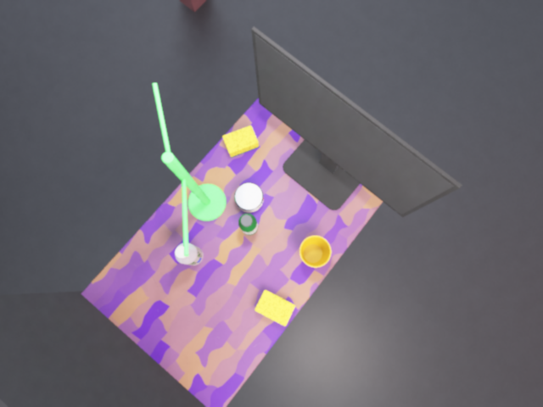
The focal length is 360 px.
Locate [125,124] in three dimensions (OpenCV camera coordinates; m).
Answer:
(-0.853, -0.465, 2.182)

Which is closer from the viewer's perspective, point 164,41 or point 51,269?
point 51,269

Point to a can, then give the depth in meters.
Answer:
(249, 197), 1.069 meters

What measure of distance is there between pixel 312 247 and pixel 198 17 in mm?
1907

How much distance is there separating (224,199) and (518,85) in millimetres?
2132

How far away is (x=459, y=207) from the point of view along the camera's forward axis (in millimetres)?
2044

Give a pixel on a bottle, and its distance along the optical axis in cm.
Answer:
(193, 257), 96.7 cm

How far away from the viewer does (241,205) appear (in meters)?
1.064

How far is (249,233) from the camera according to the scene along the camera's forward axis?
1.043m

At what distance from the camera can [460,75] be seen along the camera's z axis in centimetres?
221.8

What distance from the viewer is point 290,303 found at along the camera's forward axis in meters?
1.008

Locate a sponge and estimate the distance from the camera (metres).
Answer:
(241,141), 1.100 metres

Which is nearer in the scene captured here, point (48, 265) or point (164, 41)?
point (48, 265)

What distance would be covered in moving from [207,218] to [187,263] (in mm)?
162

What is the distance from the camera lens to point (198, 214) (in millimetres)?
1083

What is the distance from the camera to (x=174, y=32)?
2.308 meters

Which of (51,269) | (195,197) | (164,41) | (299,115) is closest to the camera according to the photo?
(299,115)

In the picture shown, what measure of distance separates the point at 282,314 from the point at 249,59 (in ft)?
5.710

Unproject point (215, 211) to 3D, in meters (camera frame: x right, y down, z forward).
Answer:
(-0.166, 0.024, 1.083)

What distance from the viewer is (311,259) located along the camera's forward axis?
1058mm
